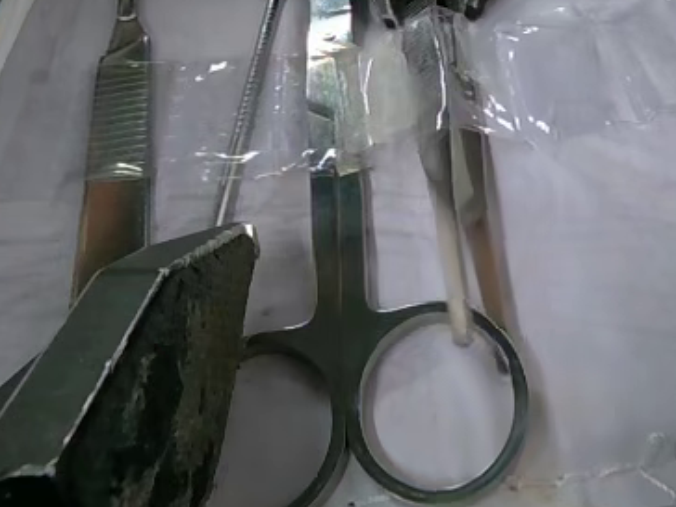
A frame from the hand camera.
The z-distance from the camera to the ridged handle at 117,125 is 13 centimeters.
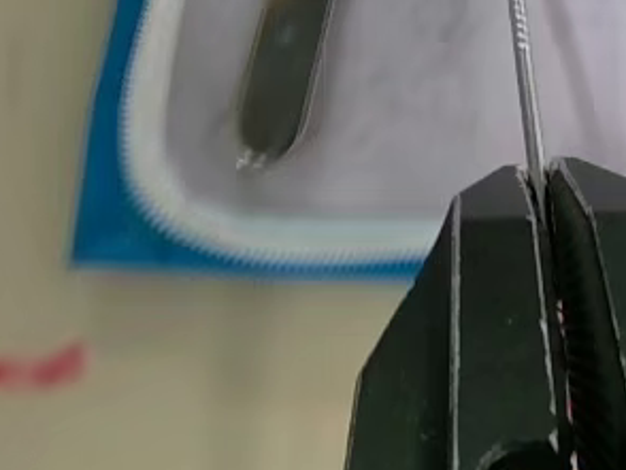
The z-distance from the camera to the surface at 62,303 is 14 centimeters.
